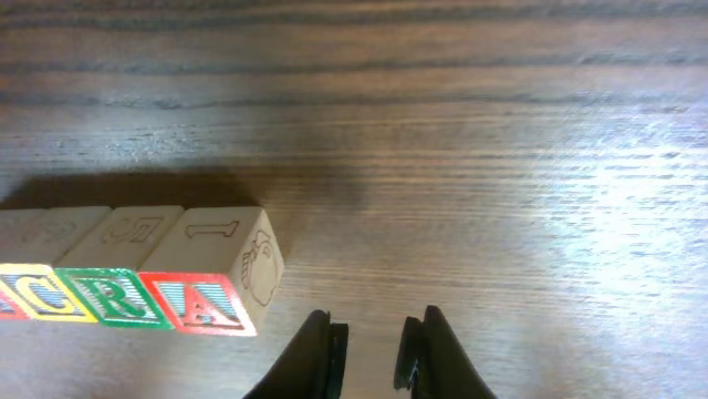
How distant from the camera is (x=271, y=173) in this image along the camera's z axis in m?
0.114

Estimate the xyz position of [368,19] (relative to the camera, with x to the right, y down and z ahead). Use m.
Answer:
(0.004, -0.042, 0.083)

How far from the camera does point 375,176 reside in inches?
4.28

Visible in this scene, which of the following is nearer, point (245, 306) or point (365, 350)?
point (245, 306)

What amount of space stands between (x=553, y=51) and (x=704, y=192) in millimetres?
60

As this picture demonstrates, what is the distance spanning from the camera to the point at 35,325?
0.206m

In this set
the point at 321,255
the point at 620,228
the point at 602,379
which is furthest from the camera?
the point at 602,379

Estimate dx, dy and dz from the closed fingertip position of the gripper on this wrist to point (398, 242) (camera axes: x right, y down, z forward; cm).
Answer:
(1.7, -2.0, 2.8)

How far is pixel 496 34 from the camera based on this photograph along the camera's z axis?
8.2 cm

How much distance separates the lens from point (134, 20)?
0.092m

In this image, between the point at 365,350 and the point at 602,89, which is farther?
the point at 365,350

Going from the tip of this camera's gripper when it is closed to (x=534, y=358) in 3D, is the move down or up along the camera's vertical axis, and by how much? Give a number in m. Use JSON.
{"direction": "down", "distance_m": 0.033}

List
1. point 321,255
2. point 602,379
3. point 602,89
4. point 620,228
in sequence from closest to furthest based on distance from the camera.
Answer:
point 602,89 < point 620,228 < point 321,255 < point 602,379

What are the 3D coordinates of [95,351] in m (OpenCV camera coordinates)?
(-0.154, 0.092, 0.215)

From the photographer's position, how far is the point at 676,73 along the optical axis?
81 mm

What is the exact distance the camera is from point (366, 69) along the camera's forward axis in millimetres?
90

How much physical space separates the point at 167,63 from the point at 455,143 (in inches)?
3.22

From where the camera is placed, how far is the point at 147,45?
0.313 feet

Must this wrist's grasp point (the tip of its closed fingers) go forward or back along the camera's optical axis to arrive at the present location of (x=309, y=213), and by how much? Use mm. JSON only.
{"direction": "forward", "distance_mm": 27}

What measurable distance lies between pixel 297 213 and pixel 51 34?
0.278 feet

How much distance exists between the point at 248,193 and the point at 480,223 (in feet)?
0.250

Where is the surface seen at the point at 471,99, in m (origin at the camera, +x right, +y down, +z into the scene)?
(0.031, -0.025, 0.091)

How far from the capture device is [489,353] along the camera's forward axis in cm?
15.3

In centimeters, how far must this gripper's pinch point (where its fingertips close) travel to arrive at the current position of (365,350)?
8.1

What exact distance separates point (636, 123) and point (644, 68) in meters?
0.014

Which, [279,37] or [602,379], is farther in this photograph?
[602,379]
